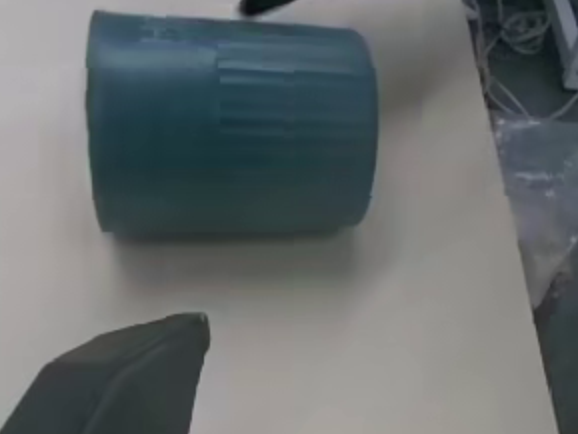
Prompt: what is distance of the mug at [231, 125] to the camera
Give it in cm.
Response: Looks like 25.7 cm.

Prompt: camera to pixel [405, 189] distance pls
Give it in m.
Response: Depth: 0.319 m.

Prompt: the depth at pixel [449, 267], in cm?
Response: The camera is 29.2 cm from pixel [449, 267].

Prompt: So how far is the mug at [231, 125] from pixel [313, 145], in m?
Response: The distance is about 0.026 m.

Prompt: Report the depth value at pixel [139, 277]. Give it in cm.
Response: Depth: 28.8 cm.

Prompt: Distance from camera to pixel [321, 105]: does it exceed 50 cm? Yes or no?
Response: No.

